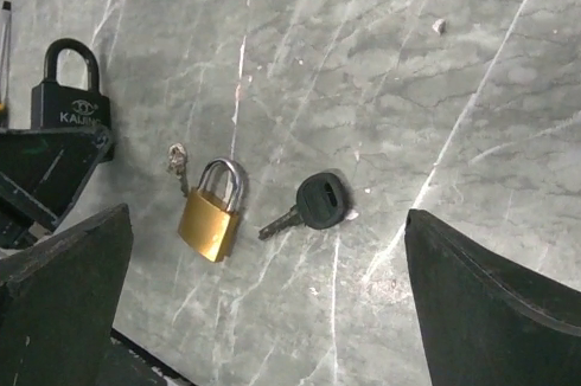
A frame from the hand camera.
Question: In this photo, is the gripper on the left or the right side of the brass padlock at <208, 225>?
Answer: right

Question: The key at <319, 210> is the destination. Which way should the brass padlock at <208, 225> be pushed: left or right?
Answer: right

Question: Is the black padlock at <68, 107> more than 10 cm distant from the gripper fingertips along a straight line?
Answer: Yep.

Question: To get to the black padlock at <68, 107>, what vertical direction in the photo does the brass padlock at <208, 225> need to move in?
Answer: up

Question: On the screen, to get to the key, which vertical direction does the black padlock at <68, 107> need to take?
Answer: down

